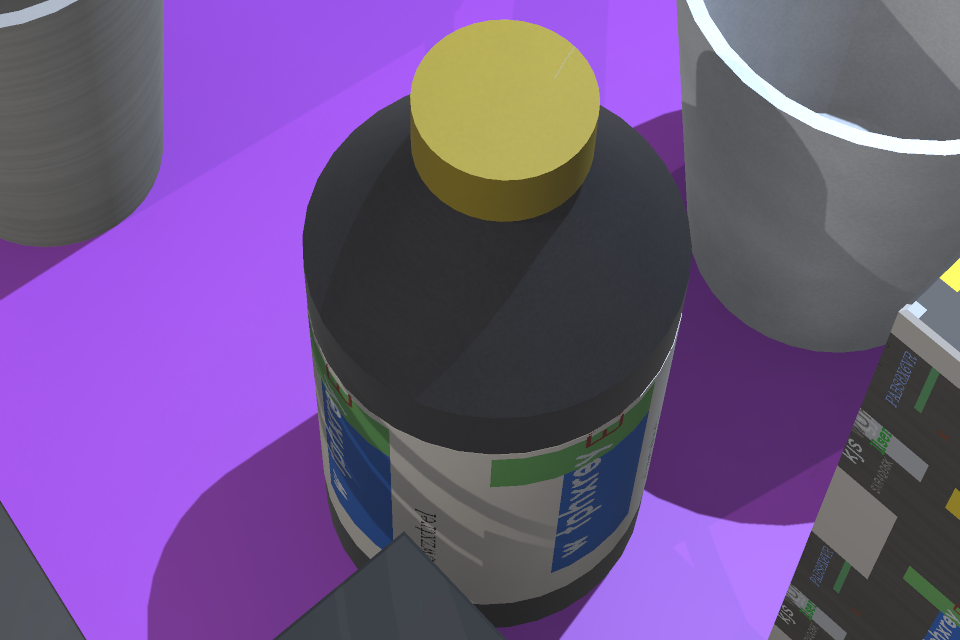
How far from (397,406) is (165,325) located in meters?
0.13

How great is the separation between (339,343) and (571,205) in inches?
1.93

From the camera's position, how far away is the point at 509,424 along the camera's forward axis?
39.0cm

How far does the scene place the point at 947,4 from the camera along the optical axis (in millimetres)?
497

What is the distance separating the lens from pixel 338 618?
400 mm

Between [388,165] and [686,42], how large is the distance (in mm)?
83

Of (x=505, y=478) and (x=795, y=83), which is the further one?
(x=795, y=83)

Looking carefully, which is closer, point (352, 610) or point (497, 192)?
point (497, 192)

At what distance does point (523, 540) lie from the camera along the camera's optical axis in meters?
0.44

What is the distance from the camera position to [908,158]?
16.28 inches

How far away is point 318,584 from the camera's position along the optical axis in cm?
48.6

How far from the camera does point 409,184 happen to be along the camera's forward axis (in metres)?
0.38

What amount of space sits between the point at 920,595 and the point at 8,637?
0.20 meters

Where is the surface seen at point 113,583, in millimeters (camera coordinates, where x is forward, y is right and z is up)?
(485, -78, -56)

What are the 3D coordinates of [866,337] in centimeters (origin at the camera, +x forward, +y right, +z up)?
(50.5, 8.5, -0.4)

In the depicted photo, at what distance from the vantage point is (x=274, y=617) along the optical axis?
483 mm

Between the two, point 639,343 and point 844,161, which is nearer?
point 639,343
